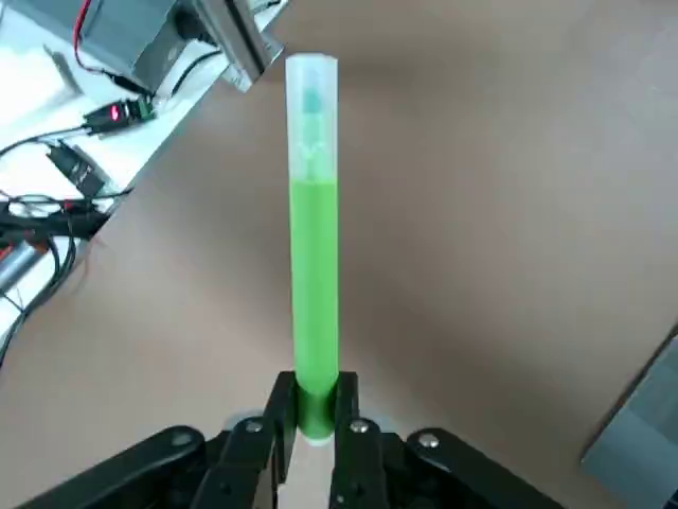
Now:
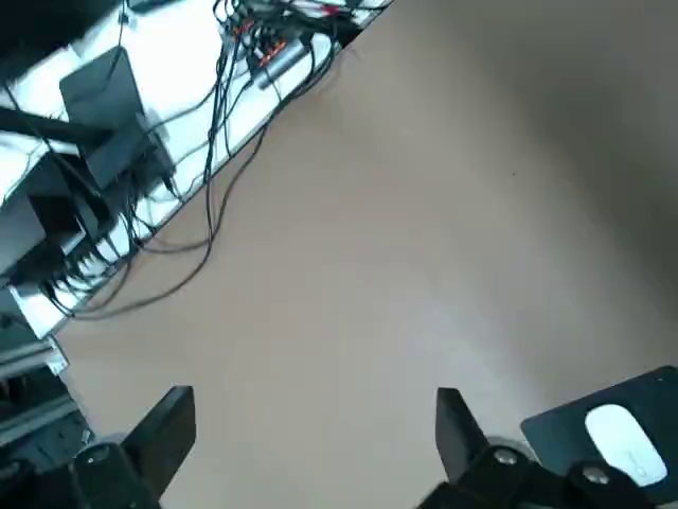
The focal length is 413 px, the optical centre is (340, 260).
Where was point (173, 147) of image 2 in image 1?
out of view
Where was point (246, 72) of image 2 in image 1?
out of view
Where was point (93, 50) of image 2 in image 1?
out of view
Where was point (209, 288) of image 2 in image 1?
out of view
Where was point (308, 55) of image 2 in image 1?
[49, 256]
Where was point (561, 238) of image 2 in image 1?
[377, 407]
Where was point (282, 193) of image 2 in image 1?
[41, 428]
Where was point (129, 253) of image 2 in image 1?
out of view
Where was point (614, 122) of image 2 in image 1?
[390, 274]
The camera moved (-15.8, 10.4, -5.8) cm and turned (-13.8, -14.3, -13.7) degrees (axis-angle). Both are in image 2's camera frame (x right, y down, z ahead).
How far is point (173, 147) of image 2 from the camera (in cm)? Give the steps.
Same point in image 1: out of view, so can't triangulate
Depth: about 71.1 cm
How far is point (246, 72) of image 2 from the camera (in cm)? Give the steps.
Same point in image 1: out of view, so can't triangulate
Depth: about 63.9 cm
